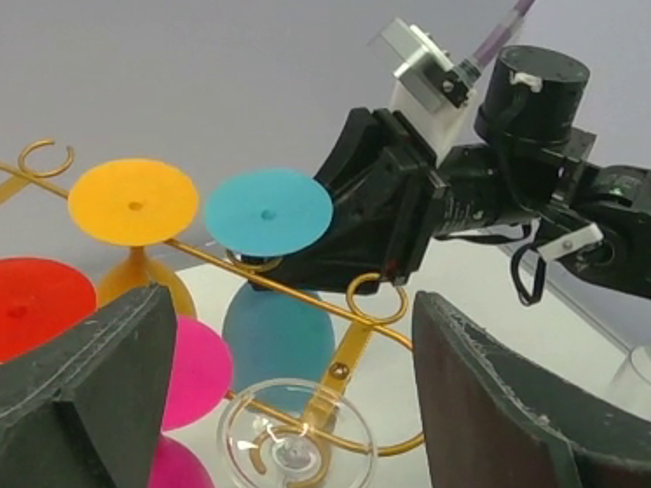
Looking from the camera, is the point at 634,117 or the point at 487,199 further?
the point at 634,117

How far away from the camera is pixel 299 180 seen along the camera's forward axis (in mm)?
414

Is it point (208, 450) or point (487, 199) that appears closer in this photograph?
point (487, 199)

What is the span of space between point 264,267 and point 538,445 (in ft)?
1.129

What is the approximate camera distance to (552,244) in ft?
1.367

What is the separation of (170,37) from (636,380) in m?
0.544

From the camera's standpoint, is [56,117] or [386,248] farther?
[56,117]

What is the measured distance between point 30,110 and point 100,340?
0.627 meters

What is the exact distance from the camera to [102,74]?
26.71 inches

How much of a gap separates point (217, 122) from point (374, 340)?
1.055 feet

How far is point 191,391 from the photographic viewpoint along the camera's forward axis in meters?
0.310

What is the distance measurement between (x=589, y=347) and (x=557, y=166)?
1.841 feet

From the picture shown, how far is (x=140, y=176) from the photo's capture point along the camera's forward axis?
1.351ft

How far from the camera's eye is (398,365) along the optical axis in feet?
2.655

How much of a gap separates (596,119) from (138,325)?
36.64 inches

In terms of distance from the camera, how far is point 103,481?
0.103 m

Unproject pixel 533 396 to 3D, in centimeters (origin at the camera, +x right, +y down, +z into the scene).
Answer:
(2.6, 1.9, 8.7)

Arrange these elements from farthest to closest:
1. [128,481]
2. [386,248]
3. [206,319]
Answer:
[206,319] > [386,248] > [128,481]

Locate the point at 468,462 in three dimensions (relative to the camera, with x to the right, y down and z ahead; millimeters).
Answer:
(19, 29, 92)

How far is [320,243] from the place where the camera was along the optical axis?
404mm

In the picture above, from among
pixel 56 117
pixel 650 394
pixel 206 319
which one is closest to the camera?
pixel 650 394

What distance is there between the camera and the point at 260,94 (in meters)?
0.808

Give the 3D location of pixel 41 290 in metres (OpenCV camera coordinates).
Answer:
(-0.143, 0.023, 0.339)
